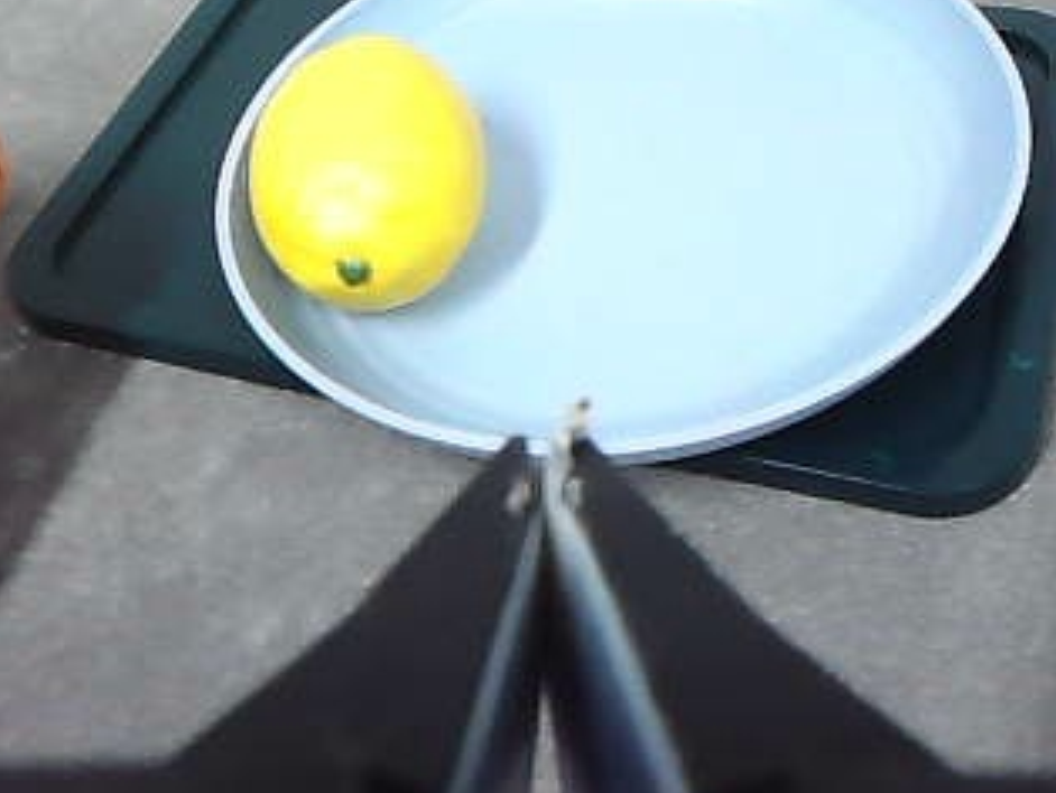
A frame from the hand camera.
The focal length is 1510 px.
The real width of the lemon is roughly 5.9 cm.
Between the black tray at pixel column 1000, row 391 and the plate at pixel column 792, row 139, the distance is 9.0 cm.
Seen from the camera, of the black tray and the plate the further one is the plate.
